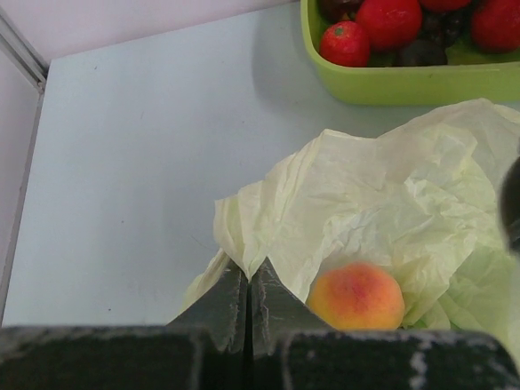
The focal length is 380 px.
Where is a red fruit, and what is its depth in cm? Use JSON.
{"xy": [390, 18], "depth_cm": 46.5}
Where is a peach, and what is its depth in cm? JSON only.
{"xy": [356, 301], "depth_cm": 30.6}
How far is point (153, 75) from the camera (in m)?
0.58
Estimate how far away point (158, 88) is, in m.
0.56
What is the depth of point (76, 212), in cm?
48.8
